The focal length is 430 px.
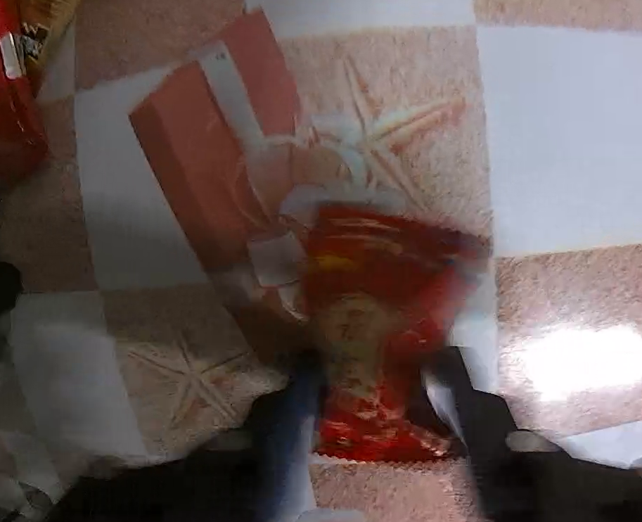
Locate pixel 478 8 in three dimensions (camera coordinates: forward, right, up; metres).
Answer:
(0.113, 0.047, 0.079)

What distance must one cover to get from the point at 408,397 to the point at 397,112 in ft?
0.277

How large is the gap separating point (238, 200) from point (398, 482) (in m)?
0.128

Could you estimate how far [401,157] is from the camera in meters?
0.127

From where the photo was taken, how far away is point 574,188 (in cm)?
12.5

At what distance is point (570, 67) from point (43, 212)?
19.6 cm

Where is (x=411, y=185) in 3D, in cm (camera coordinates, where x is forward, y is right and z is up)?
(12.9, 2.8, 2.3)

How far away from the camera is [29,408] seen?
17.4 centimetres

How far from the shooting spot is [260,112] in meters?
0.128

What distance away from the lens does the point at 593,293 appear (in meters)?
0.133

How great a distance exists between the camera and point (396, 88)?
122 millimetres

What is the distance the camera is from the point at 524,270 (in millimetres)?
133

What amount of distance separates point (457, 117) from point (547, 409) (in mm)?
117

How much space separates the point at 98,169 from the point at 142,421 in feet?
0.335

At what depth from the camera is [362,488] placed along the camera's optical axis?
0.165m

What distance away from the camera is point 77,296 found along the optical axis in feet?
0.496

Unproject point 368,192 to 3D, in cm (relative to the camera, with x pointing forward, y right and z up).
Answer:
(13.1, 1.4, 2.1)

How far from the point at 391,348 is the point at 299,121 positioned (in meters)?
0.072
